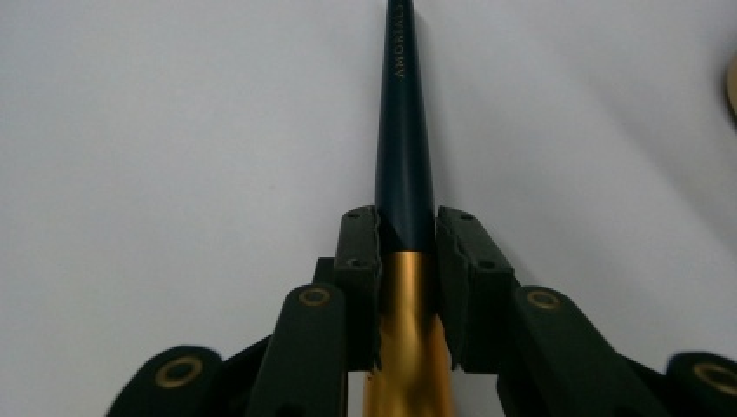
1. Determine whether the point at (277, 278) is located at a distance greater than 90 millimetres from the camera.
yes
2. Depth of the handle at (404, 131) from the viewer? Roughly is fine.
98 millimetres
3. What's the z-distance of the gold ferrule at (409, 320) from the camera? Roughly is fine.
79 millimetres
4. what is distance of the point at (706, 153) to the camera
Roughly is fine.
125 millimetres
5. What's the distance from my viewpoint to the point at (86, 332)? Roughly is fine.
127 millimetres
6. Less than 70 millimetres from the camera: is that where the point at (244, 99) is?
no
7. Work out how far the point at (308, 181) is from the camera's viewpoint. Roughly is fine.
133 millimetres
